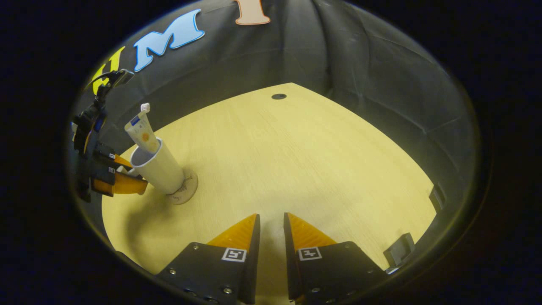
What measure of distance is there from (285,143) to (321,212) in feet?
0.510

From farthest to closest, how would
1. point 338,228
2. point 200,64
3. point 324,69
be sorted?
point 324,69 > point 200,64 > point 338,228

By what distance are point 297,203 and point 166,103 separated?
27.63 inches

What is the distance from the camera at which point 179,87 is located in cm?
43.4

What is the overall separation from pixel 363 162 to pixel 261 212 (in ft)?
0.636

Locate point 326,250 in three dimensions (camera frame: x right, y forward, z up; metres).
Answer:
(0.036, 0.062, -0.069)

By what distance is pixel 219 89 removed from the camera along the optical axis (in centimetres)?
52.3

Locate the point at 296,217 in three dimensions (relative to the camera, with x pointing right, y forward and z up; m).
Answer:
(0.026, 0.125, -0.073)

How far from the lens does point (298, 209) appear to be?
169mm

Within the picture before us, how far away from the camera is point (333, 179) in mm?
191

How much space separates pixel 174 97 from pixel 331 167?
0.687 metres

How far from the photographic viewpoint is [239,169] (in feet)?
0.765

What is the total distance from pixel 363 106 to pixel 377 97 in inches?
3.66

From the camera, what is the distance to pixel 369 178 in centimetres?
17.8

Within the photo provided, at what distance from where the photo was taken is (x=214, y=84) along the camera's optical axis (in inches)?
19.56

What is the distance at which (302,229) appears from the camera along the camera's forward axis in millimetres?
101

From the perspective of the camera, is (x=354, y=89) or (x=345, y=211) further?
(x=354, y=89)

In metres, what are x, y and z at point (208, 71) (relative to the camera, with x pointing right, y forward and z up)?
(-0.278, 0.439, 0.420)

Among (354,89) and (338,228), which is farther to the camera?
(354,89)

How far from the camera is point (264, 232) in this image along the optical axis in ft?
0.496

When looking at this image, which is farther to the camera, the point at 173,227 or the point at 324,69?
the point at 324,69

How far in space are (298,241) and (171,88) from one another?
71.9cm

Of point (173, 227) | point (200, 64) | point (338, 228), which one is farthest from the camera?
point (200, 64)
